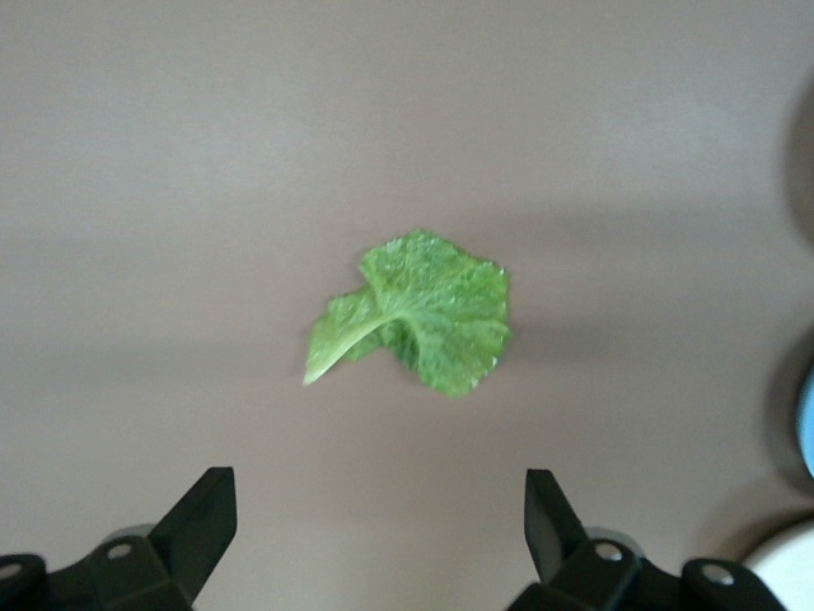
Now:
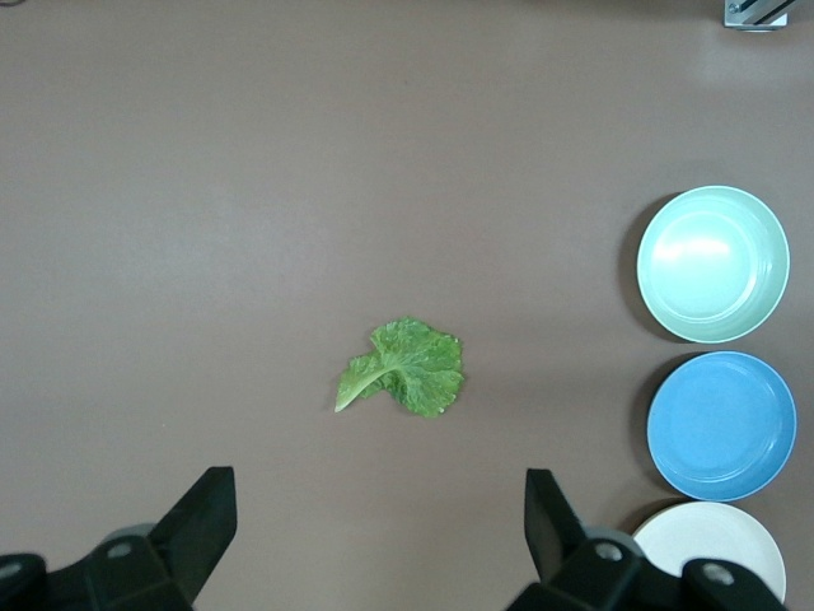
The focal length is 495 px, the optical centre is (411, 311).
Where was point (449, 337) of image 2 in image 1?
[490, 266]
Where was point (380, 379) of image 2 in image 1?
[378, 333]
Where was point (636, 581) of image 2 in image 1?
on the gripper
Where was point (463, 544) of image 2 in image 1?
[500, 563]
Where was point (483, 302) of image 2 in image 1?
[550, 206]
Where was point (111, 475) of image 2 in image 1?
out of view
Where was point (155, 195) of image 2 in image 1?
out of view
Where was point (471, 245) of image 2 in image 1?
[533, 103]
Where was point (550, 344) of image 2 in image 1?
[654, 277]
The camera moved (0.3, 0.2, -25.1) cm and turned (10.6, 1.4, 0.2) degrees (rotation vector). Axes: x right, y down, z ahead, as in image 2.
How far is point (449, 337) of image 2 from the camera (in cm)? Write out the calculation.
Same point in image 1: (490, 266)
Lens distortion: small
Without the rotation = (490, 266) rotated by (-10.6, -1.4, -0.2) degrees = (478, 358)
Shift in x = 478 - 449 = 29 px
Pixels from centre = 478 - 411 = 67 px
Depth = (focal length · move right - pixels from centre · move ahead) / shift = (495 · 0.3 - 67 · (-25.1)) / 29 = (148.5 - (-1681.7)) / 29 = 1830.2 / 29 = 63.1 cm
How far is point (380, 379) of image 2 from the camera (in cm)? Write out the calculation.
Same point in image 1: (378, 333)
Lens distortion: small
Without the rotation = (378, 333) rotated by (-10.6, -1.4, -0.2) degrees = (365, 427)
Shift in y = 427 - 379 = 48 px
Pixels from centre = 427 - 311 = 116 px
Depth = (focal length · move down - pixels from centre · move ahead) / shift = (495 · 0.2 - 116 · (-25.1)) / 48 = (99 - (-2911.6)) / 48 = 3010.6 / 48 = 62.7 cm
